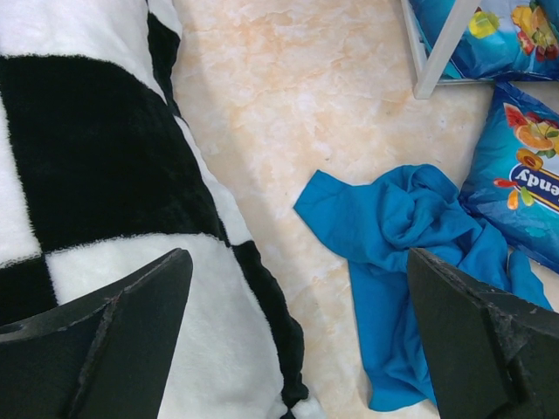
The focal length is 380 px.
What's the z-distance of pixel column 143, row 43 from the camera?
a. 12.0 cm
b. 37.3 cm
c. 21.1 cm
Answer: b
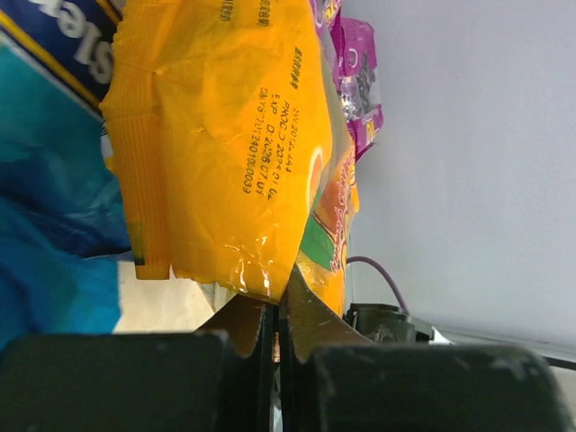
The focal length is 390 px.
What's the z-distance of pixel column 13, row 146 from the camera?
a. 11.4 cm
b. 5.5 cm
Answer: a
